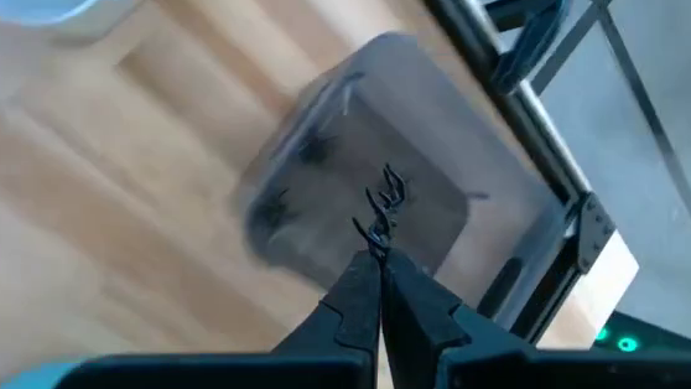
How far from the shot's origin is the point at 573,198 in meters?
0.379

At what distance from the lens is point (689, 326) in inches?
96.10

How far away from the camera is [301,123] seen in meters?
0.271

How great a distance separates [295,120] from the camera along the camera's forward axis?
269mm

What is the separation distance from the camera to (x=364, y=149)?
0.294 metres

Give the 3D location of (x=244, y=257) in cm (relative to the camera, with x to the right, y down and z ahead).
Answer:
(-6.7, 4.2, 26.7)

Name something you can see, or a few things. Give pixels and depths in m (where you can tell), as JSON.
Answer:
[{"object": "black spider trinket", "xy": [383, 208]}, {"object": "dark bin", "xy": [374, 162], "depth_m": 0.299}]

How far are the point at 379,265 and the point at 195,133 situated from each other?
0.612 ft

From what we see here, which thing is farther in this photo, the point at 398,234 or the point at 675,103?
the point at 675,103

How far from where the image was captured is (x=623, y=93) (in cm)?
184.4

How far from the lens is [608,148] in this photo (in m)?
1.845

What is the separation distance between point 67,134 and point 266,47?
123 mm

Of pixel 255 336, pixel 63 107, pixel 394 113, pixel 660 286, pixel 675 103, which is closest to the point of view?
pixel 63 107

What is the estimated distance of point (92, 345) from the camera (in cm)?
23.4

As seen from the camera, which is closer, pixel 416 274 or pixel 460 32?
pixel 416 274

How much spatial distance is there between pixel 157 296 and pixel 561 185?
0.350 m

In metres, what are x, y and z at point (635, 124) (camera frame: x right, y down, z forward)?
(1.397, -0.336, 1.918)

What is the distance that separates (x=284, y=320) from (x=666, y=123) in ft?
8.152
